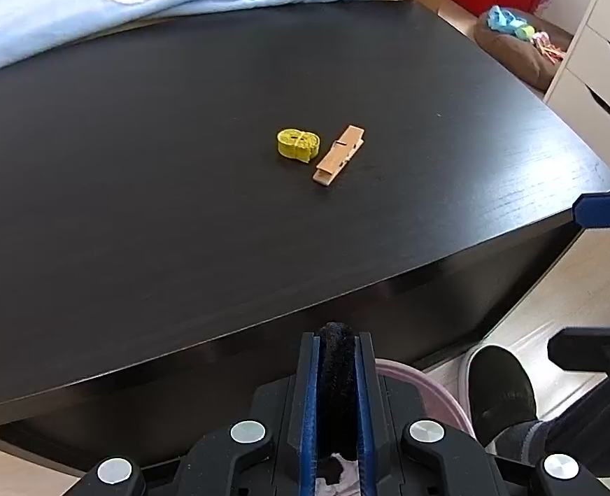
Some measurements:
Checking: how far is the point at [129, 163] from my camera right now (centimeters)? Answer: About 29.7 cm.
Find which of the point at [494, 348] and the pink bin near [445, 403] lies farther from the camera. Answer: The point at [494, 348].
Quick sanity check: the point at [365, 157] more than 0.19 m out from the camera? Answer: Yes.
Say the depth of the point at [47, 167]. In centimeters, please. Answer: About 28.9 cm.
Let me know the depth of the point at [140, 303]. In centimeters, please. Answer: About 23.2 cm.
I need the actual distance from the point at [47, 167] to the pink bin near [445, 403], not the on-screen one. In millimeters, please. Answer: About 412 mm.
